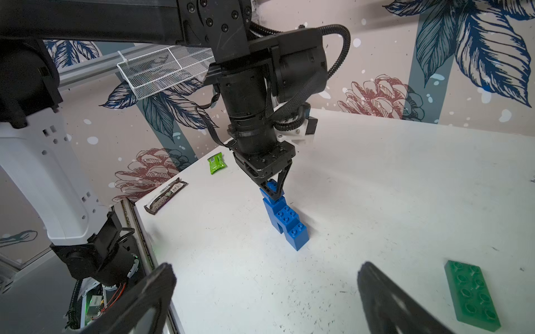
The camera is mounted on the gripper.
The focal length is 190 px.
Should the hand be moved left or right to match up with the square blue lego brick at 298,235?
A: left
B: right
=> B
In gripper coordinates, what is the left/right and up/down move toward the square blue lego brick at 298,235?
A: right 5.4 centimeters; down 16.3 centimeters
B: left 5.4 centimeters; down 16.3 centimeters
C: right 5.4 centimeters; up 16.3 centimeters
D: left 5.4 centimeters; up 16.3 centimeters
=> A
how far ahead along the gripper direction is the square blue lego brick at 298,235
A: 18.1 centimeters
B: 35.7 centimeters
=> A
